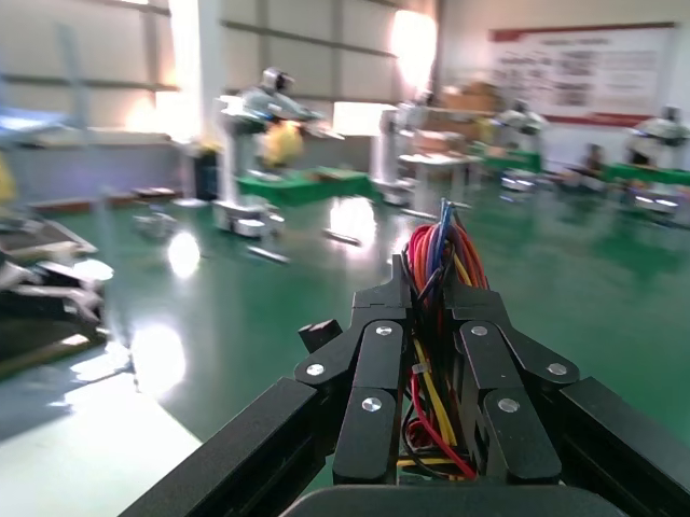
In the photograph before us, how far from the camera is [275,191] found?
3.683 meters

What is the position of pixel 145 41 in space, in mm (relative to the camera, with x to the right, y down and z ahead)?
(-2279, -2495, 5646)

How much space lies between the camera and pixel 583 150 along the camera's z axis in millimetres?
7241

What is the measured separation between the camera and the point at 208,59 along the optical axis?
516.4 centimetres

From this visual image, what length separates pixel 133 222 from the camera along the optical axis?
17.411 ft

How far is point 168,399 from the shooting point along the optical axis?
2266 mm

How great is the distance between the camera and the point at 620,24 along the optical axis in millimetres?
6488

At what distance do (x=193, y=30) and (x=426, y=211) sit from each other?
324.8 cm

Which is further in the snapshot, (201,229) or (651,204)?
(651,204)

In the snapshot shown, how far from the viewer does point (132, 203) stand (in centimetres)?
592.0

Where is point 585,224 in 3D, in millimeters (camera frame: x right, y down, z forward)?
(2920, -413, 5431)

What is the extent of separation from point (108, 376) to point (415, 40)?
753.9 cm

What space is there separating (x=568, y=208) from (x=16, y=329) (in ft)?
20.253

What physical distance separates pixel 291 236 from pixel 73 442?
3702mm

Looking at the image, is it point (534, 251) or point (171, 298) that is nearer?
point (171, 298)

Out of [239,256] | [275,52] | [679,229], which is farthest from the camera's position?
[275,52]

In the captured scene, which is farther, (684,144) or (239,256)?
(684,144)

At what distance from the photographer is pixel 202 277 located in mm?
3684

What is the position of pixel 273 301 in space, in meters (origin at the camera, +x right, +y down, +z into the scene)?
(-0.476, 0.289, 3.244)

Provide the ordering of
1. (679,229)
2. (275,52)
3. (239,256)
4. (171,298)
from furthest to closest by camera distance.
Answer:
(275,52) → (679,229) → (239,256) → (171,298)

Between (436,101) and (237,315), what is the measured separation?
6248mm

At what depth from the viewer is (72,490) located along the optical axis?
0.874 m

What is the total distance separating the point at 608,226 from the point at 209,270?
452.0 centimetres
